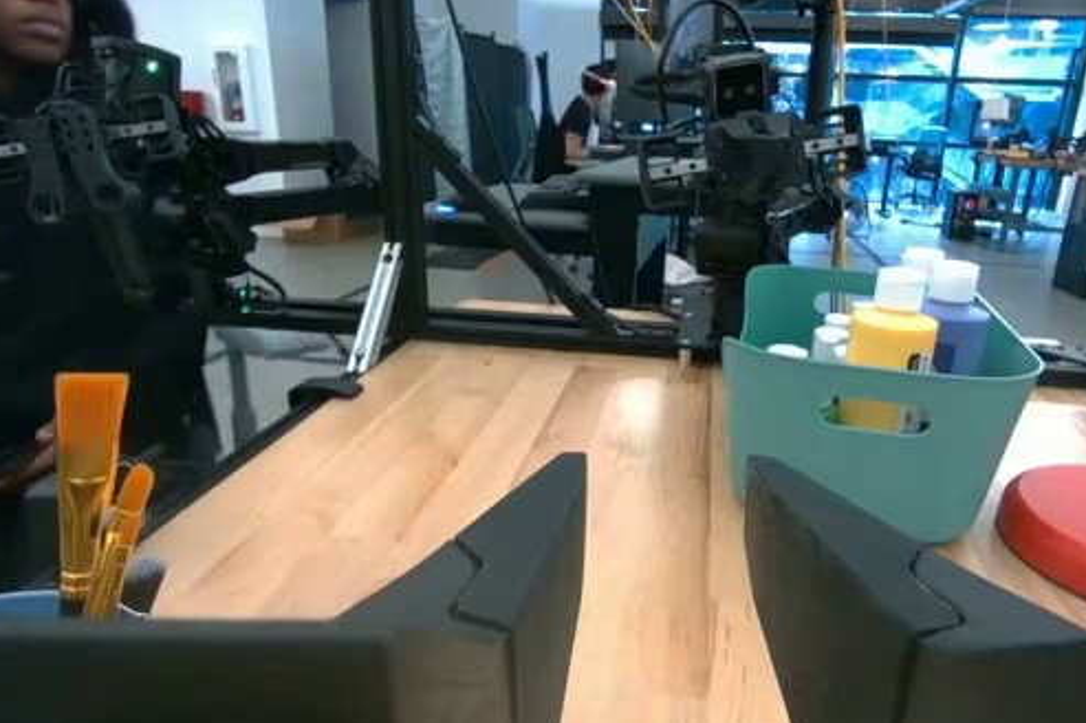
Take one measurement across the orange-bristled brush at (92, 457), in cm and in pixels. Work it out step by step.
Real size ~ 4.7 cm
Endpoints: (92, 375), (92, 567)
Size in the image = 567 - 375 = 192 px
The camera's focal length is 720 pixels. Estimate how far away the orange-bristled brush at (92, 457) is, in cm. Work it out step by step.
Distance = focal length * real size / size in the image = 720 * 4.7 / 192 = 17.6 cm
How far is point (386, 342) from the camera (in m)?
0.768
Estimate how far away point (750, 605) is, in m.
0.382
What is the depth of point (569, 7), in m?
5.439
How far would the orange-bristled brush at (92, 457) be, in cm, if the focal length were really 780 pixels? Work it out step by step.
Distance = focal length * real size / size in the image = 780 * 4.7 / 192 = 19.1 cm
